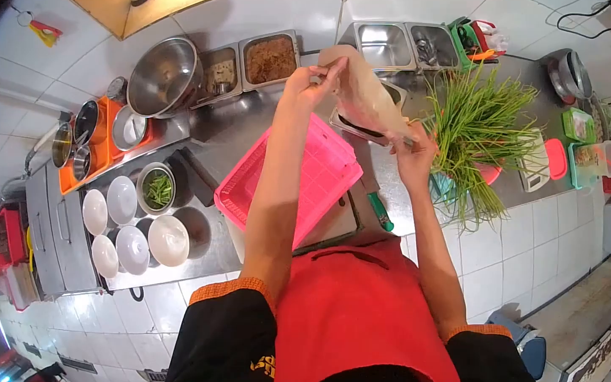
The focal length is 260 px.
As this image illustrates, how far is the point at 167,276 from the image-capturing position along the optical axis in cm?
76.2

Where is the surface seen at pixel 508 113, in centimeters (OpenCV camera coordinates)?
(51.7, -22.4, 50.6)

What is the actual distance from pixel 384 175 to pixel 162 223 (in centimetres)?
68.2

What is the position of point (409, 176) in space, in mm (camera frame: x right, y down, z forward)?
(191, -29, 453)

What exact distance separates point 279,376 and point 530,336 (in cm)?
195.0

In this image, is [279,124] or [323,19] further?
[323,19]

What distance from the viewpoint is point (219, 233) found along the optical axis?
2.430 feet

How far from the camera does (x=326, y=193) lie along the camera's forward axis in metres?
0.702

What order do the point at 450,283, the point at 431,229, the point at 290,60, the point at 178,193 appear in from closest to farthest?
the point at 450,283
the point at 431,229
the point at 290,60
the point at 178,193

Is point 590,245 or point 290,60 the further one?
point 590,245

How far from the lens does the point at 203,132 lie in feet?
2.395

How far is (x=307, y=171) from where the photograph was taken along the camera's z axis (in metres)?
0.714

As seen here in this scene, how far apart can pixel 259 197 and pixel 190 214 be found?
494mm

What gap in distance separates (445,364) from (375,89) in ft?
1.400

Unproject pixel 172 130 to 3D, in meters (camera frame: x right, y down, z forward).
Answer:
(-0.418, -0.194, 0.721)

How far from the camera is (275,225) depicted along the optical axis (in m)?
0.396

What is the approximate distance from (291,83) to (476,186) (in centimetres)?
50.0

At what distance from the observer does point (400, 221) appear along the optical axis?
72.1 cm

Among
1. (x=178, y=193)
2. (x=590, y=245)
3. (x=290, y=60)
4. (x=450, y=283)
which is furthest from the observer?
(x=590, y=245)

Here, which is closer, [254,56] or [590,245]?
[254,56]

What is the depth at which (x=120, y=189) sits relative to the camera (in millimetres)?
702

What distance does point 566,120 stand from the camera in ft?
2.235

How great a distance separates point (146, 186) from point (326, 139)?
566 mm
